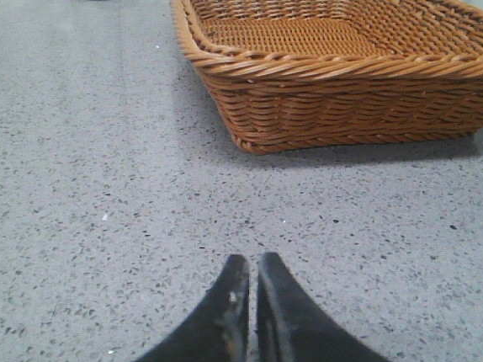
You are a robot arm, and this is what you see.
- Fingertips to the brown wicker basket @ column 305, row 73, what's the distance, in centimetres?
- 12.4cm.
